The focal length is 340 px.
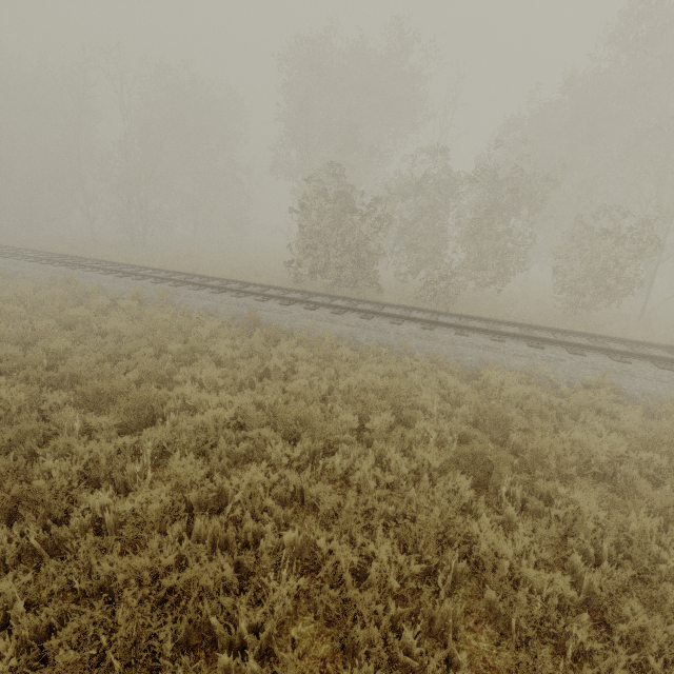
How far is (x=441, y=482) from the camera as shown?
472cm

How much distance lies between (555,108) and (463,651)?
85.6ft

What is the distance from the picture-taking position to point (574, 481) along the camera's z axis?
5.03 m

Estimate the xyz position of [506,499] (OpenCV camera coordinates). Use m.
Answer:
(2.21, 2.13, 4.40)

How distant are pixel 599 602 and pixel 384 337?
7001mm

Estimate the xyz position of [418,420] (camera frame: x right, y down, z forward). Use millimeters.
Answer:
(1401, 1437, 5785)

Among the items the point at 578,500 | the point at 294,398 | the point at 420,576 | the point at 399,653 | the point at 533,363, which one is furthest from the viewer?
the point at 533,363

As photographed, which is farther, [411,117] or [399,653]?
[411,117]

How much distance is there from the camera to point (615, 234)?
1273 centimetres

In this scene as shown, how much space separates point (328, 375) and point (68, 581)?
520 centimetres

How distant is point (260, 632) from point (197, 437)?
2821 mm

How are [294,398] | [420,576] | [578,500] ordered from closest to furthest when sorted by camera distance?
[420,576] → [578,500] → [294,398]

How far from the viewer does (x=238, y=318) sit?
10.8 metres

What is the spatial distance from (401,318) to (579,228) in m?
9.58

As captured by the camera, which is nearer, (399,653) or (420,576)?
(399,653)

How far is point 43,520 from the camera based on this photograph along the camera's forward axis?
3678 millimetres

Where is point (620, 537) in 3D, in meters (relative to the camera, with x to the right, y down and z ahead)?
(3.29, 2.33, 3.91)

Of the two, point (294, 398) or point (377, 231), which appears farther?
point (377, 231)

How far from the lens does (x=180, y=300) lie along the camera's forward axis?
12.0 metres

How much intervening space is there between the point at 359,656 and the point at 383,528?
1.24 meters

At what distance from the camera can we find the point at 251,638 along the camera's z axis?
2.73 metres

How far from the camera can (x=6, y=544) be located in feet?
10.8

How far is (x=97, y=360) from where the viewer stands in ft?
24.7
